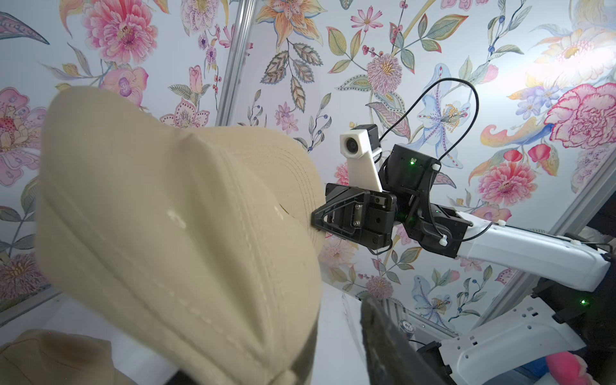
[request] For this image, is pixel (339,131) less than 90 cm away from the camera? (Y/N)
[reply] Y
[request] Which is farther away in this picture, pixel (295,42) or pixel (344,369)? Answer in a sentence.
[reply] Between pixel (295,42) and pixel (344,369), the more distant from the lens is pixel (295,42).
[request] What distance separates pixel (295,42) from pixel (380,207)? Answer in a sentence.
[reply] distance from pixel (295,42) to pixel (380,207) is roughly 59.4 cm
